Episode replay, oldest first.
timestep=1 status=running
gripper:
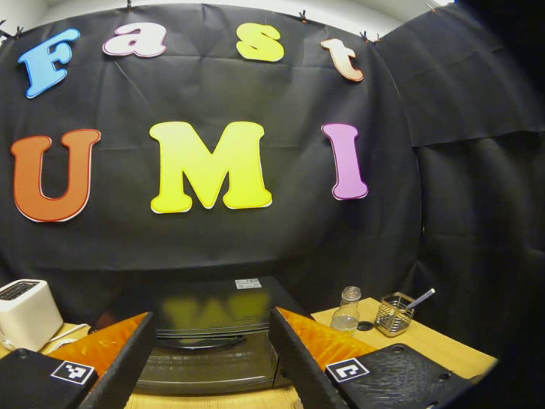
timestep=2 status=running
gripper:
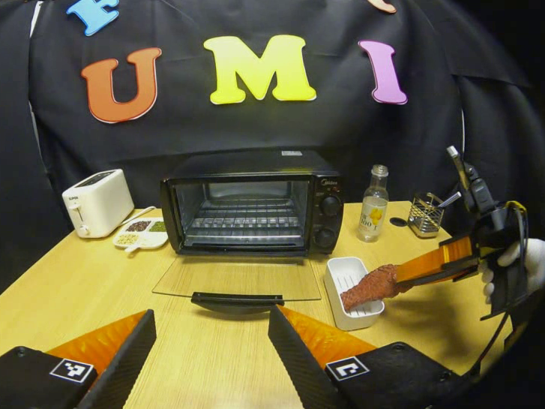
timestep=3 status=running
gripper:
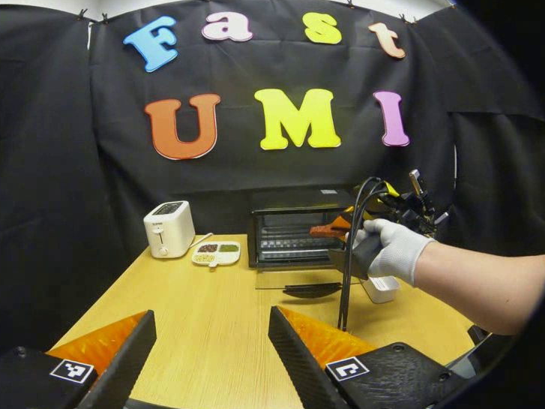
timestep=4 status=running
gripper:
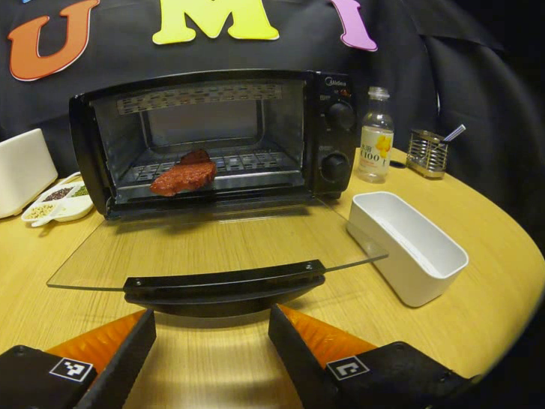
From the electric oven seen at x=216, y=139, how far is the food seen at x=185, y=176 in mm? 220 mm
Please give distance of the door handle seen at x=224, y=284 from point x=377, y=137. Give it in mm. 349 mm
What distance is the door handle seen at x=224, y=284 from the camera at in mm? 131 mm
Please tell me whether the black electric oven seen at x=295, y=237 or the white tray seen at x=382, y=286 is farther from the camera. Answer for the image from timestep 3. the black electric oven
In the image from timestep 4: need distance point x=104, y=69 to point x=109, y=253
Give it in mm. 525 mm
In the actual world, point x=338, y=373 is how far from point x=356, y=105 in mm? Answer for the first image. 961 mm
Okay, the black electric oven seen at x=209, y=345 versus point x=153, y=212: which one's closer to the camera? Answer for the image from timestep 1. the black electric oven seen at x=209, y=345
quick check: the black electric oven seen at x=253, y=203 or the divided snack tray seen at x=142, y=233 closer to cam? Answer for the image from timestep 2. the divided snack tray
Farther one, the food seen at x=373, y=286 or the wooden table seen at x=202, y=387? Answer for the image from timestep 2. the food
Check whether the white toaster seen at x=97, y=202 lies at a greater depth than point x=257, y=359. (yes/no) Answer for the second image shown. yes
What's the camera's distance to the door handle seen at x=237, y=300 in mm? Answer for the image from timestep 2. 305 mm
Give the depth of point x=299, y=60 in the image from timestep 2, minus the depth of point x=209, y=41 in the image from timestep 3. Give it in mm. -130 mm
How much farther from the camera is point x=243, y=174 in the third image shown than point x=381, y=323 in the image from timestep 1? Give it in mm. 449 mm
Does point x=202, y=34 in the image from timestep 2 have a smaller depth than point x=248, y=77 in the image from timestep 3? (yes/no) yes
